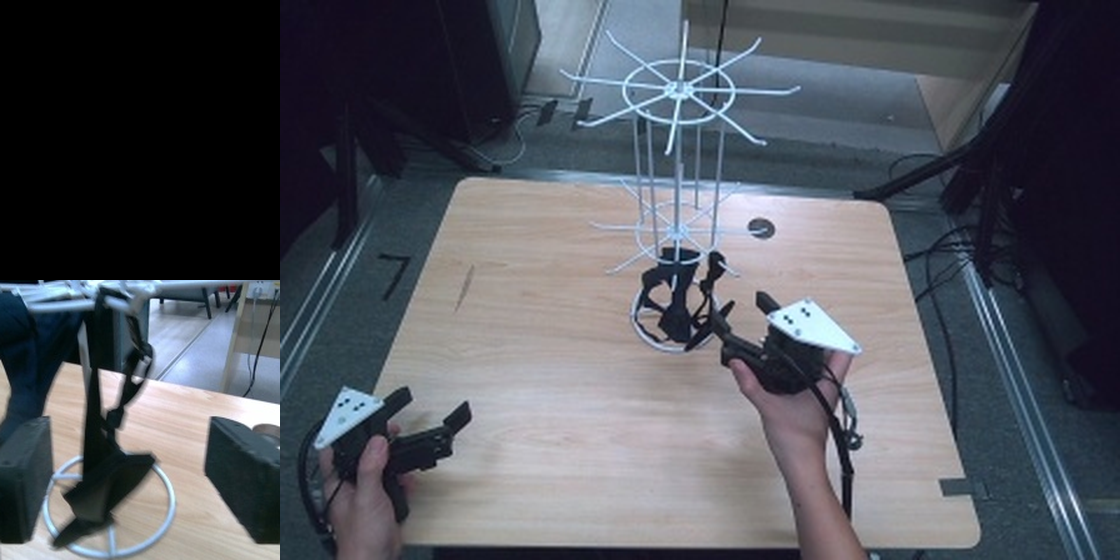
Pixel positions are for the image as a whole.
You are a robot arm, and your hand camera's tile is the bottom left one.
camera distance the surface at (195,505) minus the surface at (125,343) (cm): -136.6
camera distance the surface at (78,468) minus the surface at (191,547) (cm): 7.2
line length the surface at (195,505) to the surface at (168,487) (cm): 3.3
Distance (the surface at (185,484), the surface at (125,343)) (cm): 145.3
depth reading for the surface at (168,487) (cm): 29.4
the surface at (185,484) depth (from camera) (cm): 30.3
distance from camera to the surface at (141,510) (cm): 27.2
